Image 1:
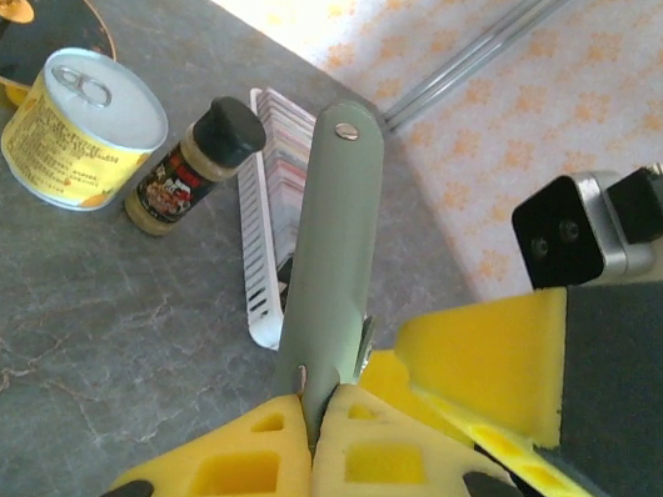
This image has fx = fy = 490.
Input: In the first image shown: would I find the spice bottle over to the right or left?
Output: Left.
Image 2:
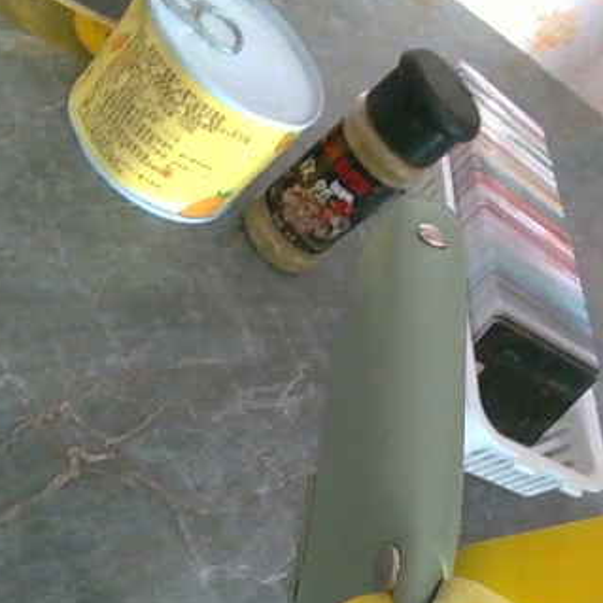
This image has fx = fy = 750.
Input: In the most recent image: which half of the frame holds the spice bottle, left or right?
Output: Right.
